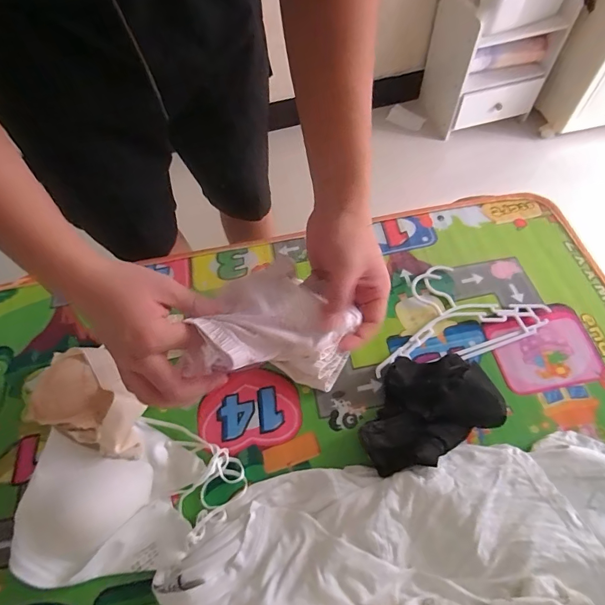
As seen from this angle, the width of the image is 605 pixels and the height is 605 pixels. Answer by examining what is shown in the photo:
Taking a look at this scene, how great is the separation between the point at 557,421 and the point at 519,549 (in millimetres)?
200

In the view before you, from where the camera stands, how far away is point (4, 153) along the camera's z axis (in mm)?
343

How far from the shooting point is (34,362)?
62.0 centimetres

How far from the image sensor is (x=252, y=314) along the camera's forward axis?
0.350m

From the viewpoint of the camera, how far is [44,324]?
0.654 m

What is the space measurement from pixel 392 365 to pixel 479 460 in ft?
0.526

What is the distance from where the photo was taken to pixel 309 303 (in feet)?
1.145

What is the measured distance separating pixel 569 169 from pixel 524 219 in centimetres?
107.5

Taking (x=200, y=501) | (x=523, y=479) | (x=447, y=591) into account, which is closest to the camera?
(x=447, y=591)

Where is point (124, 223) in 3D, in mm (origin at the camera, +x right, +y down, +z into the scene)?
(-258, -115, 562)

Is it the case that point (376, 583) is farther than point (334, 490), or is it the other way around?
point (334, 490)

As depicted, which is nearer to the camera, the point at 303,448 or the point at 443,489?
the point at 443,489

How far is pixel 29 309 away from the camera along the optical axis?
0.662 metres

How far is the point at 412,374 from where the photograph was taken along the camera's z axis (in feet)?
1.747

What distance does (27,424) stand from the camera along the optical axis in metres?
0.566

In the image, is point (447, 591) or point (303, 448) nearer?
point (447, 591)

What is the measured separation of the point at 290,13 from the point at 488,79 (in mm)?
1211

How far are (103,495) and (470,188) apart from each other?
159.0cm

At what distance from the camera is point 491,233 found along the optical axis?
2.261 feet

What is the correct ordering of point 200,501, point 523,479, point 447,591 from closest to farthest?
1. point 447,591
2. point 523,479
3. point 200,501

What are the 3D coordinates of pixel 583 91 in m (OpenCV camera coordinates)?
(0.882, -0.662, 1.204)

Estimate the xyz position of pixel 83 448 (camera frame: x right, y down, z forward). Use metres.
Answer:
(-0.286, 0.191, 0.505)

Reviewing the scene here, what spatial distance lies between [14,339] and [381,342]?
598mm
